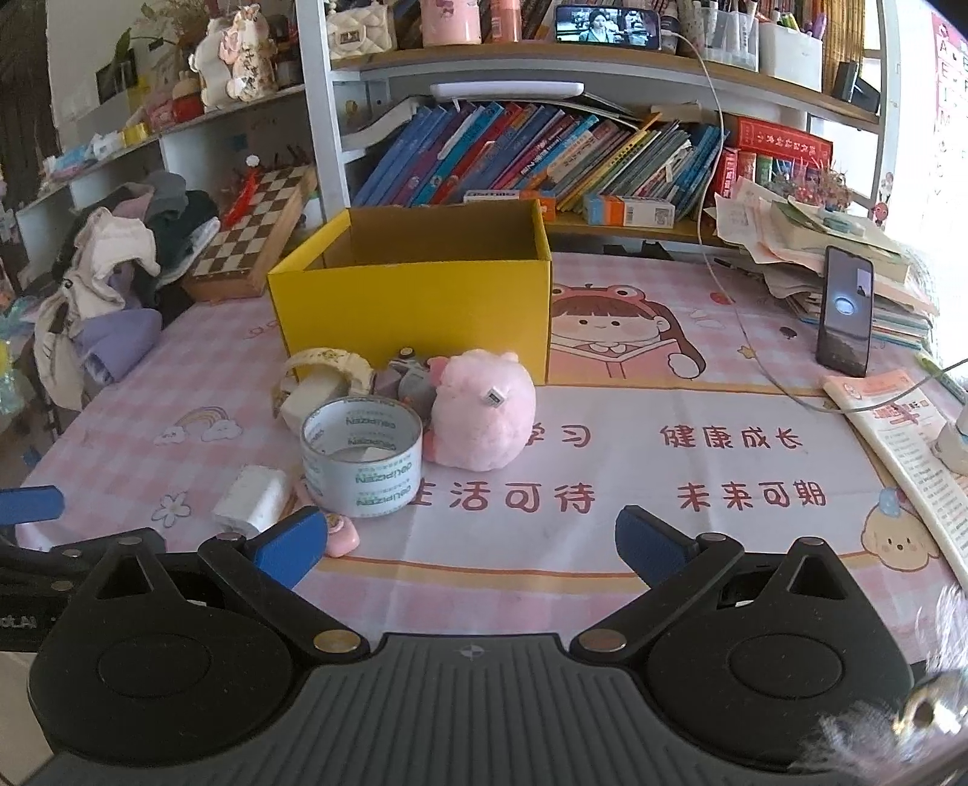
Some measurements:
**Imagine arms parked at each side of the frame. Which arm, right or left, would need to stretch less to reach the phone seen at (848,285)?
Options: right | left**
right

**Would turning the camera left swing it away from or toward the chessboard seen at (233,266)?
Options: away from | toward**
toward

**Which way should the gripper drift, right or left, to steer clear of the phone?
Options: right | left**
left

